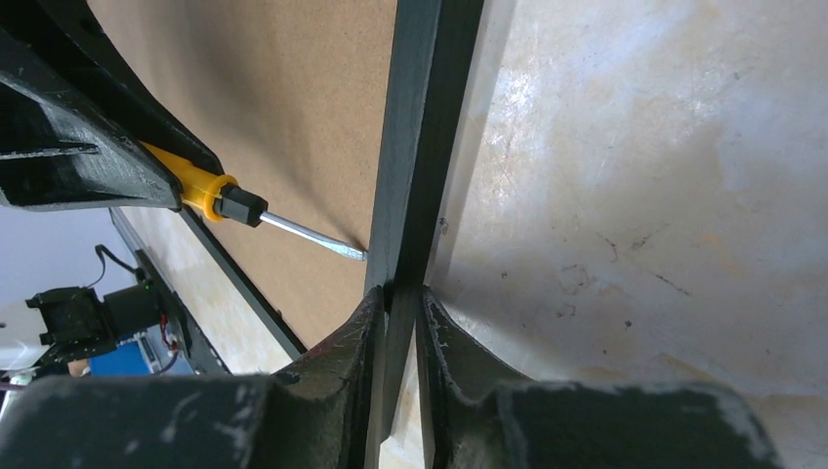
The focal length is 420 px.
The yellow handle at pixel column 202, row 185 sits 9 cm from the gripper's fingertips.
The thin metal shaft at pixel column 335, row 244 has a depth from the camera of 16 cm.
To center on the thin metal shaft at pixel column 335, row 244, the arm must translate left.
